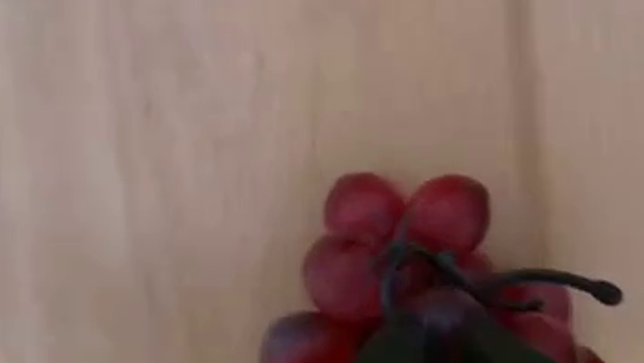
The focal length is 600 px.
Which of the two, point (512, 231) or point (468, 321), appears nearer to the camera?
point (468, 321)

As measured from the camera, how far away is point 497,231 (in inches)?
5.48

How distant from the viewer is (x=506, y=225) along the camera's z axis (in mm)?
139

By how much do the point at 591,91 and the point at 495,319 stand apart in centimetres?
6.7

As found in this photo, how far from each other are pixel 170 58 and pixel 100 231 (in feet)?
0.139

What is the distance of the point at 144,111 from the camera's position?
0.464 ft

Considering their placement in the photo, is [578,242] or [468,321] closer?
[468,321]

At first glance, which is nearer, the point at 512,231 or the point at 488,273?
the point at 488,273

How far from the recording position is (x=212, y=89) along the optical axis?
14.1 cm

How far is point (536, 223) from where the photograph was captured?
13.9cm

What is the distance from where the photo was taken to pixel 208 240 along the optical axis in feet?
0.460

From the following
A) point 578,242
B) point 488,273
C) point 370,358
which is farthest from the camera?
point 578,242

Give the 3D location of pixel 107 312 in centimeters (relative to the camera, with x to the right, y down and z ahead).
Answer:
(-4.9, 3.0, 14.0)

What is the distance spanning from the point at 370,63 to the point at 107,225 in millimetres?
71

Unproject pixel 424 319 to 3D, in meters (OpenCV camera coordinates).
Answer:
(0.017, 0.023, 0.098)

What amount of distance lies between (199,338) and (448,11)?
0.095m

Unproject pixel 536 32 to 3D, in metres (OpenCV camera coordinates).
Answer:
(0.051, -0.035, 0.141)

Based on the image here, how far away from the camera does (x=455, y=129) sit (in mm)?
140

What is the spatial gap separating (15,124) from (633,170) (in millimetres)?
144

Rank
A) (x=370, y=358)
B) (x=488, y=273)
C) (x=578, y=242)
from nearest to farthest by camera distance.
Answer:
(x=370, y=358) < (x=488, y=273) < (x=578, y=242)

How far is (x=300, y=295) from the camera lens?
0.457 ft

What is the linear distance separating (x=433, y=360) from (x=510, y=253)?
5.4cm

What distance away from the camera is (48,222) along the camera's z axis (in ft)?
0.462
